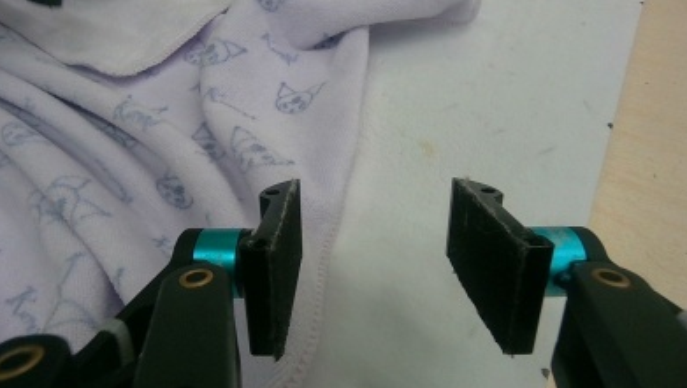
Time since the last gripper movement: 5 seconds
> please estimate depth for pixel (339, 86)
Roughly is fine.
~19 cm
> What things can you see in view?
I can see a pale lilac cloth with printed drawings, a whitish flat surface, a strip of light wood-coloured surface, and two black gripper jaws with teal parts.
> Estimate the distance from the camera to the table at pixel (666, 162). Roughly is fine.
~20 cm
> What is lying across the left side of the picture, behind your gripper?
A pale lilac printed cloth
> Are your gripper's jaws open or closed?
Your gripper's jaws are open, with a clear gap between them.
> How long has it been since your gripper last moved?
5 seconds
